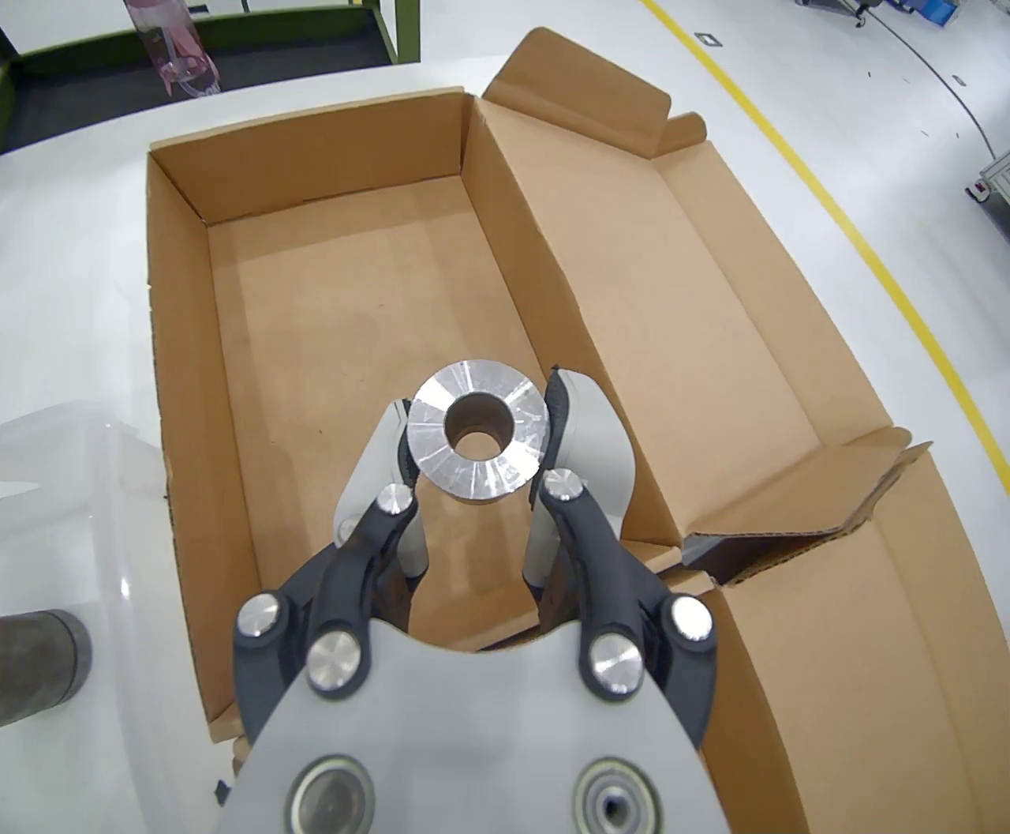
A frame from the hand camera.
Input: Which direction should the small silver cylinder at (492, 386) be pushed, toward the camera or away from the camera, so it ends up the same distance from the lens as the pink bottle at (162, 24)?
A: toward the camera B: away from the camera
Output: B
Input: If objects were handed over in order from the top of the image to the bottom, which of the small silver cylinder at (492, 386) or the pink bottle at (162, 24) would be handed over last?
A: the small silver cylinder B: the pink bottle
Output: A
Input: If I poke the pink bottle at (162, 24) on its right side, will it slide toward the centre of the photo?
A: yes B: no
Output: B
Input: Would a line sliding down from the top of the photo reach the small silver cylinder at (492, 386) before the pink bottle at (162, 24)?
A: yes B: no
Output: B
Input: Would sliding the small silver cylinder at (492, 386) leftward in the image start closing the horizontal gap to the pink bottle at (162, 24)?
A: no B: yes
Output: B
